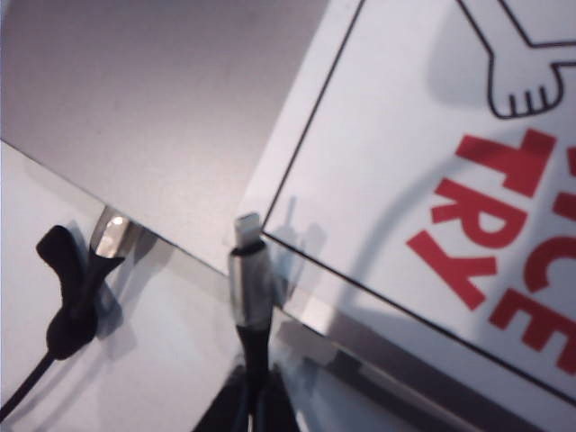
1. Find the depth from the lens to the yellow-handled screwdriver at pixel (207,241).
No yellow-handled screwdriver in this image
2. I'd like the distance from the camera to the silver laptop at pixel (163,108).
12.0 centimetres
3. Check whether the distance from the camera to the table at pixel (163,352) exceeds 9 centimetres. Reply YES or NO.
YES
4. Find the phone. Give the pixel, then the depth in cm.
Can't see any phone
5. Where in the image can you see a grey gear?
Not in view
